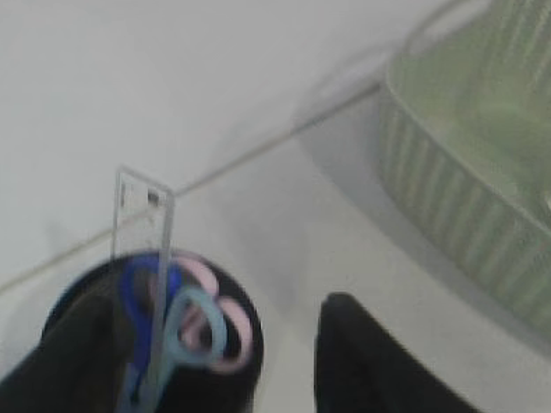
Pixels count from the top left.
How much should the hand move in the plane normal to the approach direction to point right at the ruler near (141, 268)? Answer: 26 mm to the left, 58 mm down
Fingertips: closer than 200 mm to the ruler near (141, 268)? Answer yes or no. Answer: yes
